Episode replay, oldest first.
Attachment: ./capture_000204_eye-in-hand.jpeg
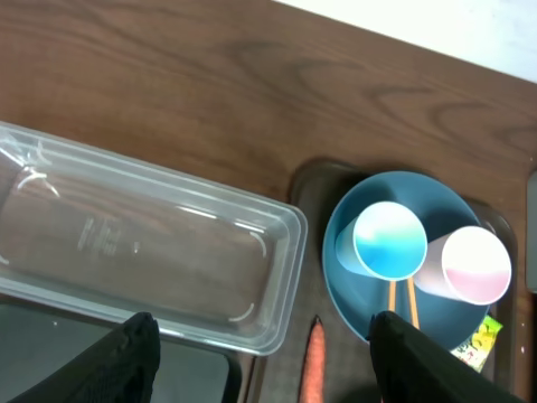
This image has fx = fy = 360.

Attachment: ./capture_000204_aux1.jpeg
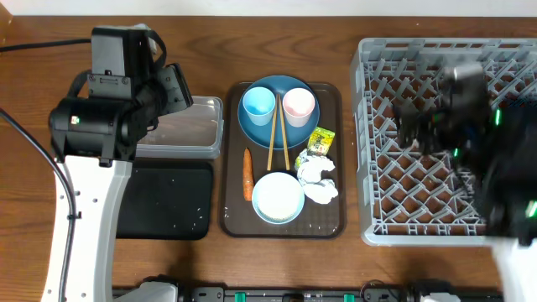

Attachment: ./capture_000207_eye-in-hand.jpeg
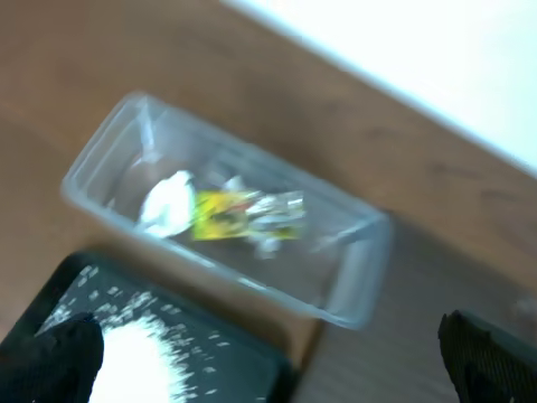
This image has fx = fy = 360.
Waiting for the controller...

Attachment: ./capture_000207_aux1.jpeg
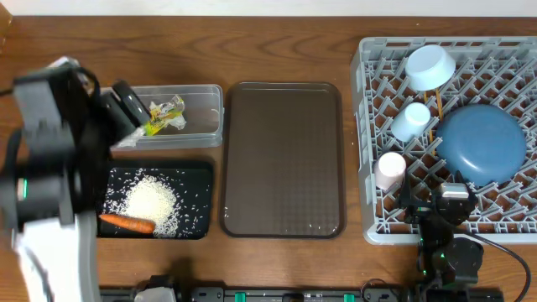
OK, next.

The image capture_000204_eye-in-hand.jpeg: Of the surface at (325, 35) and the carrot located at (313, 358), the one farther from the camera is the surface at (325, 35).
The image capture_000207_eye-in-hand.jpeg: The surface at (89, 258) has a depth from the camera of 403 mm.
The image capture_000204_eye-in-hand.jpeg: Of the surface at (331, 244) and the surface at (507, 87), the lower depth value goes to the surface at (331, 244).
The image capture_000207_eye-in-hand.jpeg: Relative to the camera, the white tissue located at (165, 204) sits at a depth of 410 mm.
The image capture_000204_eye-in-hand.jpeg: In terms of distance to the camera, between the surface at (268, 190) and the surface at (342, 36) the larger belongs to the surface at (342, 36).
